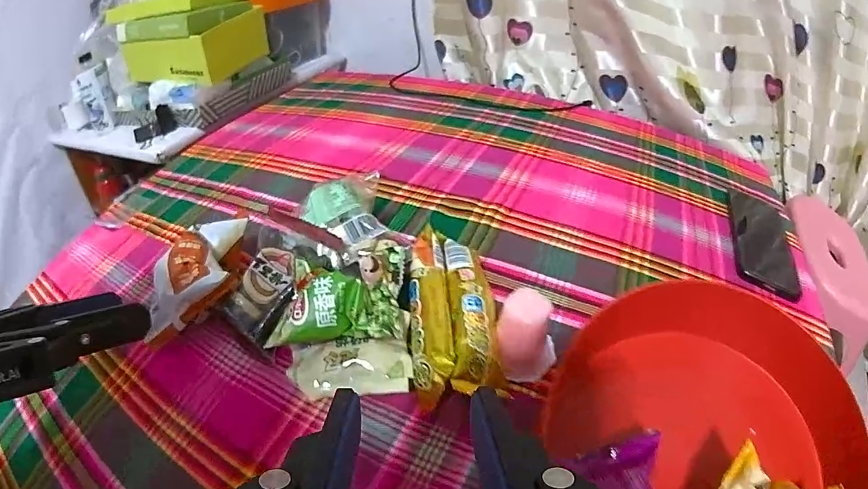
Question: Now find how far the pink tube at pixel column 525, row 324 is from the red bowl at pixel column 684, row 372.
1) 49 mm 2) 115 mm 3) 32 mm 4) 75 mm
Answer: 2)

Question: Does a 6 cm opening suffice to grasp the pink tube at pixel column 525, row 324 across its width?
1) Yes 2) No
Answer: 1)

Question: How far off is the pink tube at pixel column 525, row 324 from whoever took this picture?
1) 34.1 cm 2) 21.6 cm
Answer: 2)

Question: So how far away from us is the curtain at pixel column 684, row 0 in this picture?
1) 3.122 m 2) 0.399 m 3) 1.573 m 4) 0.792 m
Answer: 2)

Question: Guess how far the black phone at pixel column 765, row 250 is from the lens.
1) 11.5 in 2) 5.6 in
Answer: 1)

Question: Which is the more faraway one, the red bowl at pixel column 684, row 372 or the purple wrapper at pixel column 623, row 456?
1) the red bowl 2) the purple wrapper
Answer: 1)

